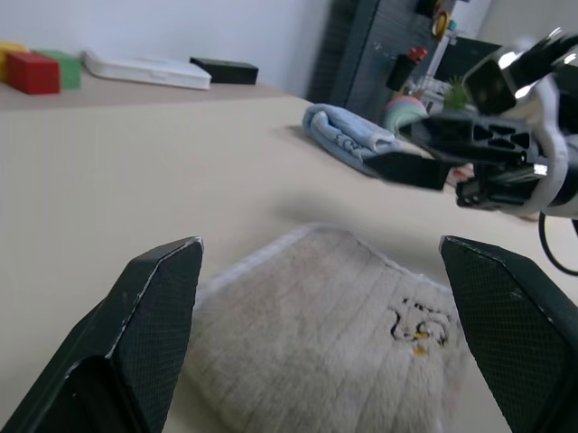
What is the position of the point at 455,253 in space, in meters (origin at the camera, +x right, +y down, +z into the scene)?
(0.044, 0.010, 0.094)

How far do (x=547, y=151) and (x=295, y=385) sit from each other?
21.7cm

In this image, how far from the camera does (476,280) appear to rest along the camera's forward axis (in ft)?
0.28

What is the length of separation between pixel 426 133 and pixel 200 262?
159 mm

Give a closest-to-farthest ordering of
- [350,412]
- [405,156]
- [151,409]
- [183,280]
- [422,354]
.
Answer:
1. [151,409]
2. [183,280]
3. [350,412]
4. [422,354]
5. [405,156]

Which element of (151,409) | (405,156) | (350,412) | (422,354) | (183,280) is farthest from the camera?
(405,156)

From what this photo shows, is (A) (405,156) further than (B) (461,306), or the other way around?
(A) (405,156)

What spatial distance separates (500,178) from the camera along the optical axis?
227mm

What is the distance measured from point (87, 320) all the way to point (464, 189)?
0.25m

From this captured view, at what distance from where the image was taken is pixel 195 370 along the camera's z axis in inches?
5.78

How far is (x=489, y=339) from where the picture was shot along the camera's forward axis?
0.08 metres

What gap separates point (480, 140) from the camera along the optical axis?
0.20m

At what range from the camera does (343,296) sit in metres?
0.19

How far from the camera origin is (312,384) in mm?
141

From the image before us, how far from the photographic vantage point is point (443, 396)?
0.15 meters

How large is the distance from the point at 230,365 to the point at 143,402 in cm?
8.8

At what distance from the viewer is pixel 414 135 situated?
0.20 m

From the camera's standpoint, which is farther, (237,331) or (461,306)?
(237,331)

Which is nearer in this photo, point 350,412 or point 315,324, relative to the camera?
point 350,412

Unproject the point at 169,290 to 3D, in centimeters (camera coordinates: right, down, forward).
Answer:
(-2.6, 1.6, 7.7)

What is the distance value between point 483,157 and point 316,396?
16.3cm

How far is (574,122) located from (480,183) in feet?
0.27

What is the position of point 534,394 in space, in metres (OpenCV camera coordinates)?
(0.045, 0.033, 0.065)
